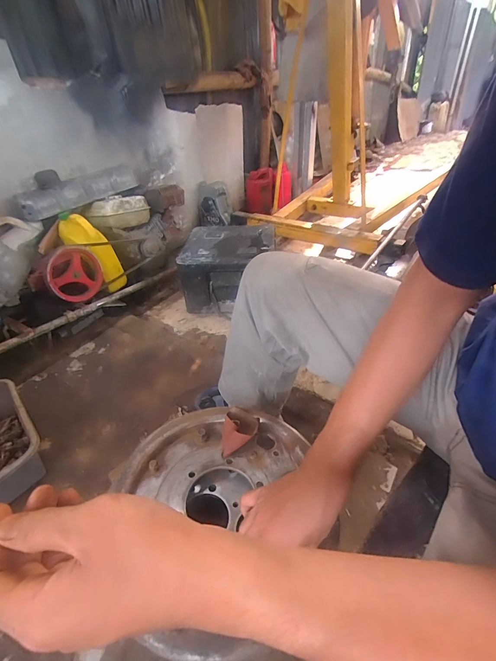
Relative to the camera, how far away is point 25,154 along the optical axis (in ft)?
3.535

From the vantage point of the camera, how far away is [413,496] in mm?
416

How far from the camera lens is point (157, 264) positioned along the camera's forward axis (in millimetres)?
1369

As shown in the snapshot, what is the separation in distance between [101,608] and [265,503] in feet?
0.721

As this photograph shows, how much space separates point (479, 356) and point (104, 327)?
119.1 centimetres

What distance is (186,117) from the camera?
1.491 meters

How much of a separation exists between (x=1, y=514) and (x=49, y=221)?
1.230m

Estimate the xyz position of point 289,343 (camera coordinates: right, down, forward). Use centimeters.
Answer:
(6.5, 2.1, 49.3)

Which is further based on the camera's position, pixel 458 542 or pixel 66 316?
pixel 66 316

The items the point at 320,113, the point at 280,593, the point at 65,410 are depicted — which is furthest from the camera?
the point at 320,113

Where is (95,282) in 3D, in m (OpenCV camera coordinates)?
(-0.550, -0.172, 1.143)

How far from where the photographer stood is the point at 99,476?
29.56 inches

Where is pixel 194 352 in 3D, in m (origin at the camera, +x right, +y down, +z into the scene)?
(-0.185, 0.075, 1.089)

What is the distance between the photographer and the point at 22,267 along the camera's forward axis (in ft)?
3.275

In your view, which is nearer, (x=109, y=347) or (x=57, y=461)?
(x=57, y=461)

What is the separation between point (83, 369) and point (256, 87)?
177.8 cm

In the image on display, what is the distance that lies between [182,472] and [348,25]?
1.598 metres

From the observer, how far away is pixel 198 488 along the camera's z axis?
467 millimetres

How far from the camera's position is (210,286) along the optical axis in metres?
1.239

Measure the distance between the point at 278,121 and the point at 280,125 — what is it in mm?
33

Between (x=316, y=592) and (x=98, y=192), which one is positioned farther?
(x=98, y=192)

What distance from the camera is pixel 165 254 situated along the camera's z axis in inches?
55.28

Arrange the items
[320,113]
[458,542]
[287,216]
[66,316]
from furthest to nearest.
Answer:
[320,113] > [287,216] > [66,316] > [458,542]
